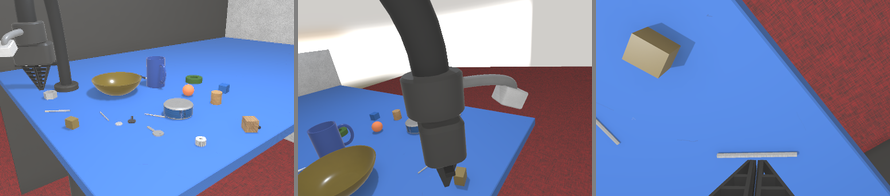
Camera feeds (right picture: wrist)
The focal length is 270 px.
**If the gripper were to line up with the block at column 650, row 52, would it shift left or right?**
That's left.

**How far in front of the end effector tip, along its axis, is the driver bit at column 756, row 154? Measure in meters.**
Roughly 0.089 m.

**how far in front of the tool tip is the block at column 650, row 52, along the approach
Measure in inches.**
Roughly 2.6 in ahead of the tips.

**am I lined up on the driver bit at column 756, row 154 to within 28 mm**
no

